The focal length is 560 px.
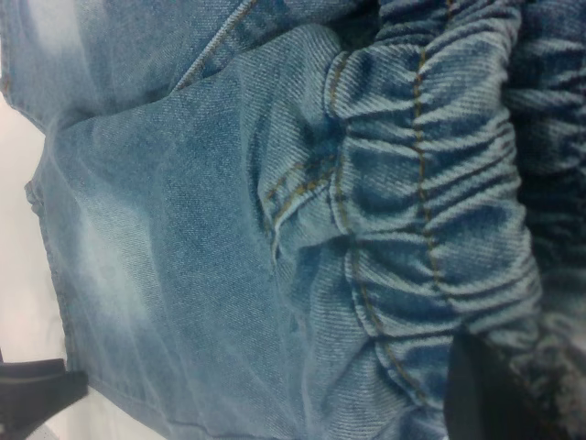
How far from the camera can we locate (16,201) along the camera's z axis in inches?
21.99

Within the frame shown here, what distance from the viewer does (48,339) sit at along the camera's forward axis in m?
0.558

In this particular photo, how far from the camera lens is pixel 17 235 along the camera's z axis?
578 millimetres

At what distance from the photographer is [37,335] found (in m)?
0.591

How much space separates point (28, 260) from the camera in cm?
56.3

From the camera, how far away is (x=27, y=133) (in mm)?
478

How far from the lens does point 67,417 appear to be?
0.548 m
